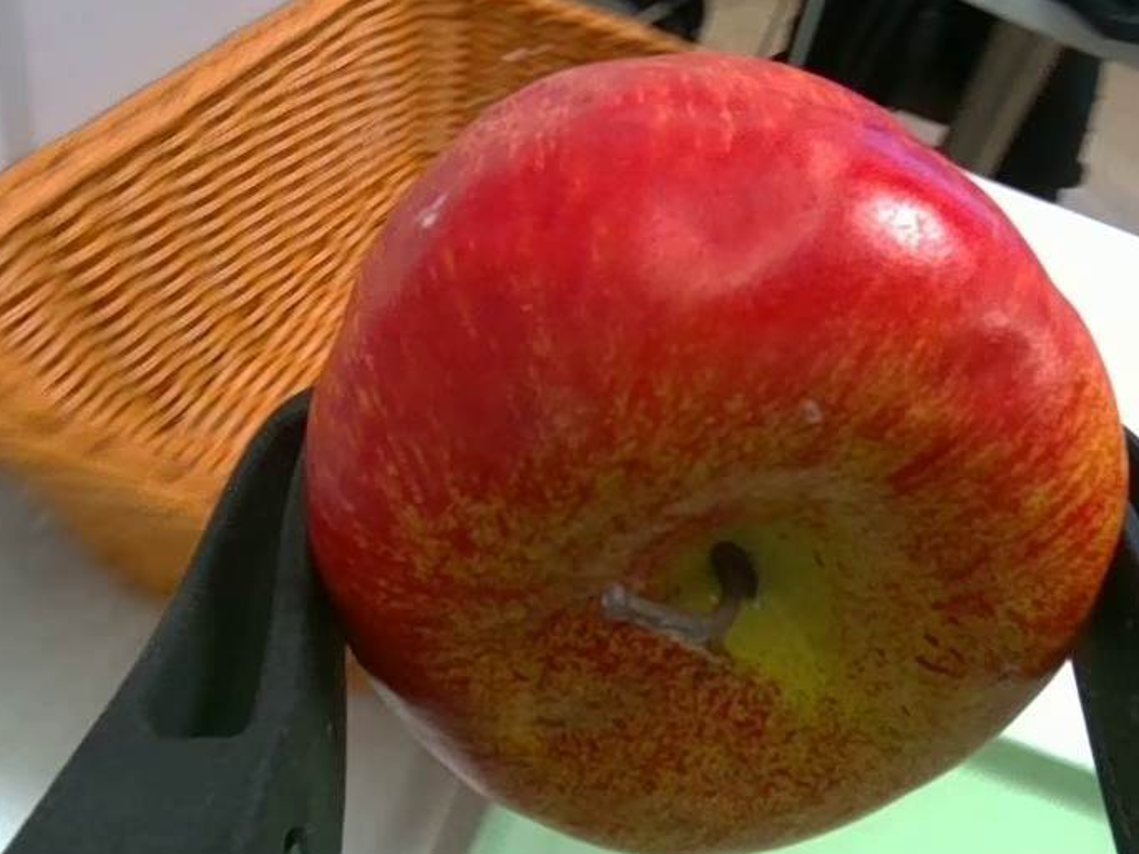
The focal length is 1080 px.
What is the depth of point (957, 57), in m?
1.224
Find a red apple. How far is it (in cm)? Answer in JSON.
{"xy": [719, 467], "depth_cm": 8.1}
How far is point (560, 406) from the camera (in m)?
0.078
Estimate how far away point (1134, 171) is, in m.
2.491
